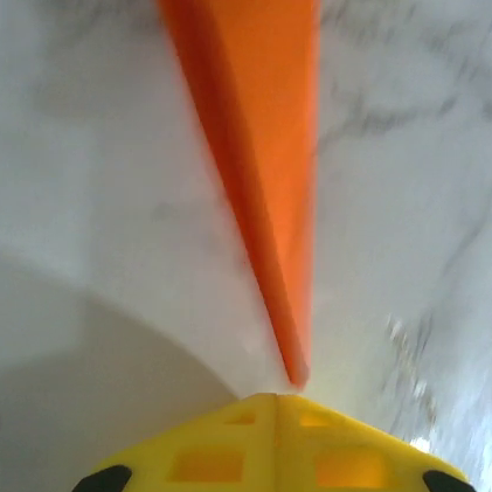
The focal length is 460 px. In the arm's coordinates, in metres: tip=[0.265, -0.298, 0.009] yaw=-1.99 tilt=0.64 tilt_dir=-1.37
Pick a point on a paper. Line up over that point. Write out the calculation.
Paper: at (268, 153)
Spot straight below the gripper: (276, 421)
Error right in the image ≈ -0.003 m
Error up in the image ≈ 0.053 m
Image right, in the arm's axes = (cos(yaw), sin(yaw)) = (cos(-1.99), sin(-1.99)) = (-0.407, -0.913)
Image up, in the arm's axes = (-sin(yaw), cos(yaw)) = (0.913, -0.407)
Move = error right × image right + error up × image up = -0.003 × (-0.407, -0.913) + 0.053 × (0.913, -0.407) = (0.050, -0.019) m
Target = tip + move = (0.265, -0.298) + (0.050, -0.019) = (0.315, -0.317) m
Length of the move = √(0.050² + (-0.019)²) = 0.053 m
Lined up before the move (within 0.02 m)? 0.053 ≥ 0.02, so no
